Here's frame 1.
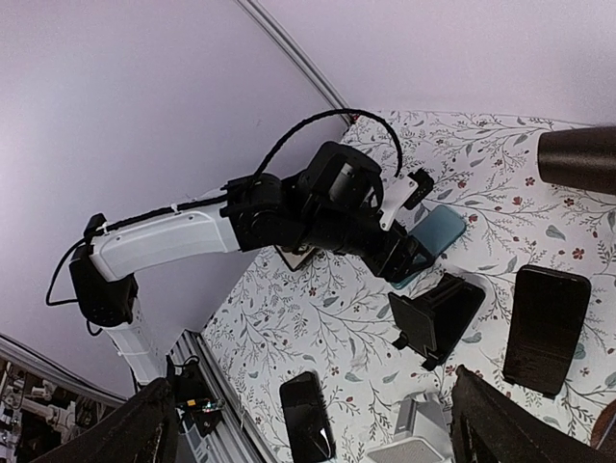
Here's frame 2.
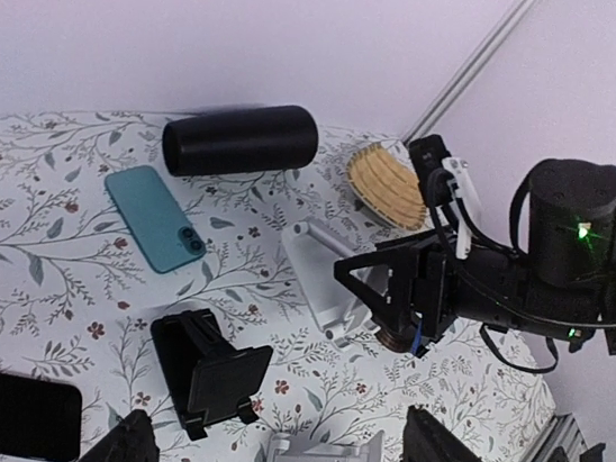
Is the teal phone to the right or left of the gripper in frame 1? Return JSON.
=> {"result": "right"}
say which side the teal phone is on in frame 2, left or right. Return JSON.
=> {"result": "left"}
